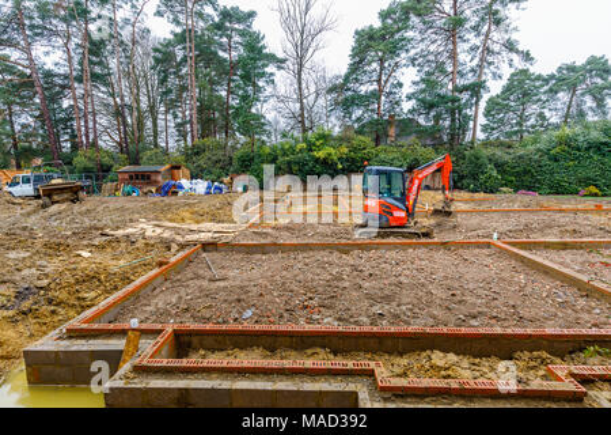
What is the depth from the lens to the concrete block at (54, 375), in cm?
270.9
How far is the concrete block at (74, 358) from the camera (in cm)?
268.0
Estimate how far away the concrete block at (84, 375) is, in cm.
271.9
